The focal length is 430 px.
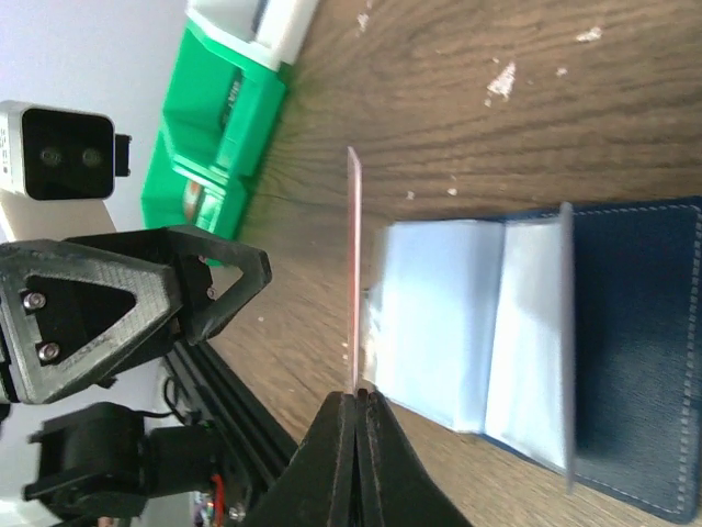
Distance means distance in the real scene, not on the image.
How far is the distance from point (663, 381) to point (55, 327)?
22.6 centimetres

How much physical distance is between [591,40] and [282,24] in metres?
0.27

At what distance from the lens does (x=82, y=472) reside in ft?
1.09

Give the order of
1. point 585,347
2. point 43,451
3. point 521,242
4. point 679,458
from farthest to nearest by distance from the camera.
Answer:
1. point 43,451
2. point 521,242
3. point 585,347
4. point 679,458

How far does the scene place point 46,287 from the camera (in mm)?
170

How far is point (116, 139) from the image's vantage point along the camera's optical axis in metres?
0.22

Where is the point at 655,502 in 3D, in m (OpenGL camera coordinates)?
(0.101, -0.079, -0.140)

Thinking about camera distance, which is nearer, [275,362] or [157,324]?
[157,324]

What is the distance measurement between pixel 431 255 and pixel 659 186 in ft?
0.32

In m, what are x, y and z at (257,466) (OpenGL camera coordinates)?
(-0.080, -0.178, -0.374)

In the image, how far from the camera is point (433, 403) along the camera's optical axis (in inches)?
8.15

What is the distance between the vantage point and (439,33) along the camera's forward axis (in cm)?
25.6

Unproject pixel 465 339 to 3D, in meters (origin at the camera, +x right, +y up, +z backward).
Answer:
(0.053, -0.035, -0.196)

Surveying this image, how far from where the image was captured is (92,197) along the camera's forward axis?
211mm

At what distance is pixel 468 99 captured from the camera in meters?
0.23

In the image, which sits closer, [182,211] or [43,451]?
[43,451]

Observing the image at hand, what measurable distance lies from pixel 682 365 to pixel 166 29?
714 mm

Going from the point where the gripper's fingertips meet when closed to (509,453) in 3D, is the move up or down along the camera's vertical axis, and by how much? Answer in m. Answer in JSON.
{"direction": "down", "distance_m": 0.049}

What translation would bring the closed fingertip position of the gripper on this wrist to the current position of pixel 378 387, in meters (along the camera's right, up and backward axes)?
(0.015, -0.035, -0.147)

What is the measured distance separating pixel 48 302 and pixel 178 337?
2.96 inches

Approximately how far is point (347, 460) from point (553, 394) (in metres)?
0.12

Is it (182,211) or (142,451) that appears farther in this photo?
(182,211)

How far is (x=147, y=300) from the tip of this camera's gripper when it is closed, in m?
0.10

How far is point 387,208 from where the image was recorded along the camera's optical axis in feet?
0.90

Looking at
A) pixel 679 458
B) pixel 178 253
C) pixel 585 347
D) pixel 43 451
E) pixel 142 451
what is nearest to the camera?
pixel 679 458

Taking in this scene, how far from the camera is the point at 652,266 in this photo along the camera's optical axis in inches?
5.85

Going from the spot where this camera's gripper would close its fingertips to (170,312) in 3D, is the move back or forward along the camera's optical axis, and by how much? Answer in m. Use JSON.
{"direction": "forward", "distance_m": 0.060}
